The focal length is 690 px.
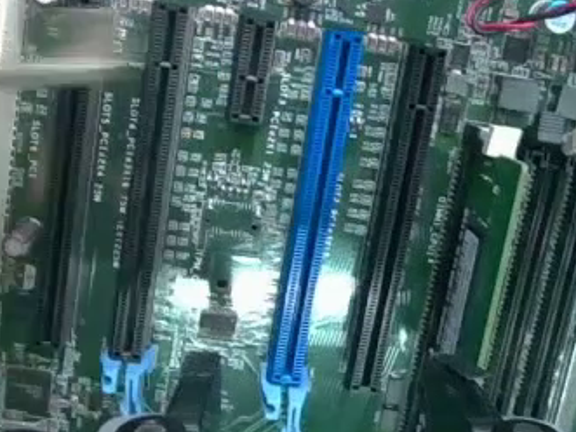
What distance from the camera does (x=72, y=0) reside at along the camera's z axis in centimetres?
16.3

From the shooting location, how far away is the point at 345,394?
19.3cm

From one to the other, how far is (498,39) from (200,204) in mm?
87

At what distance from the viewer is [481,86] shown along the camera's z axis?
172 mm

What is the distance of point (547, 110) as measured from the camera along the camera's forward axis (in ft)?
0.571

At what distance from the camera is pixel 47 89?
0.554 ft

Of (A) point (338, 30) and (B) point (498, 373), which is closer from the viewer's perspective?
(A) point (338, 30)

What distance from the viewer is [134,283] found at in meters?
0.180

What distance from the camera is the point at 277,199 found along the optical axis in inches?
7.01

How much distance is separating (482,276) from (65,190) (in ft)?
0.358

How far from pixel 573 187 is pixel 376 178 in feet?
0.168

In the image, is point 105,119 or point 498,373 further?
point 498,373

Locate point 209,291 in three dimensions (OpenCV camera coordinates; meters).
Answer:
(-0.021, 0.020, 0.184)

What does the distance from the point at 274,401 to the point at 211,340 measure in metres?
0.024

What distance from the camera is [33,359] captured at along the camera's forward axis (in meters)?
0.186

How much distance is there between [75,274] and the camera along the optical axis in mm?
180

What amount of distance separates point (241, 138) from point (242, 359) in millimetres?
60

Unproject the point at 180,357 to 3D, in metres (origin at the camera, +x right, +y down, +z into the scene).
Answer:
(-0.029, 0.037, 0.187)

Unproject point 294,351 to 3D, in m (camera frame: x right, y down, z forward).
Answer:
(0.002, 0.036, 0.187)

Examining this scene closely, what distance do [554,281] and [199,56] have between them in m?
0.110
